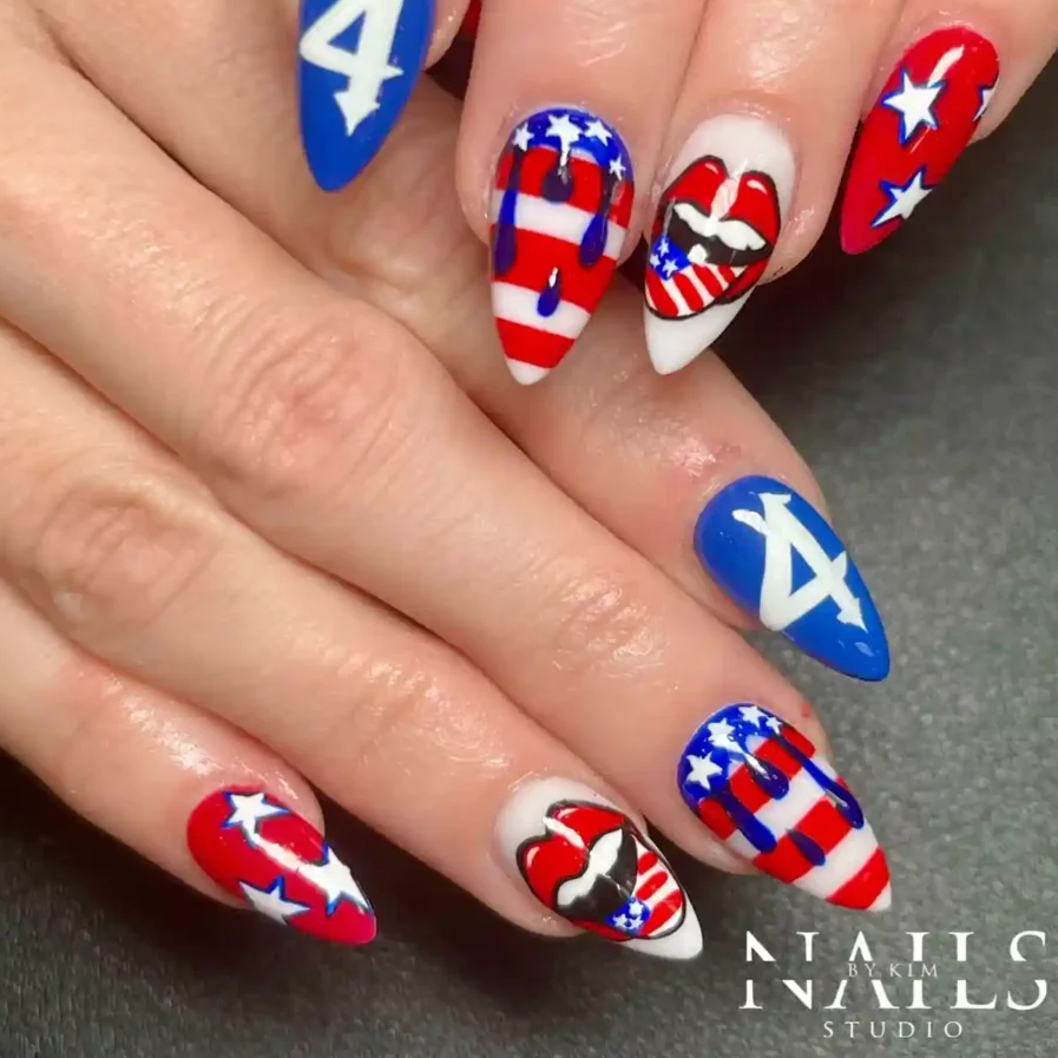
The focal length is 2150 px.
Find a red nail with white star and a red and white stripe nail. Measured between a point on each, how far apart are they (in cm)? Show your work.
Red nail with white star: at (917, 131), depth ≈ 17.3 cm
Red and white stripe nail: at (556, 232), depth ≈ 16.6 cm
Difference in the image plane ≈ 3.0 cm
Depth difference = 17.3 - 16.6 = 0.7 cm
Distance = √(difference in the image plane² + depth difference²) = √(3.0² + 0.7²) = 3.1 cm
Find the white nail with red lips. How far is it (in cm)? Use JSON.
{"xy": [715, 234], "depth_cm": 16.7}
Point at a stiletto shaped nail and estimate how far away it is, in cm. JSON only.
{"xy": [361, 43], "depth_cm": 16.4}
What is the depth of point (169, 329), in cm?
17.7
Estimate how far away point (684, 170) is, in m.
0.17
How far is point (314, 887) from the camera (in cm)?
18.2
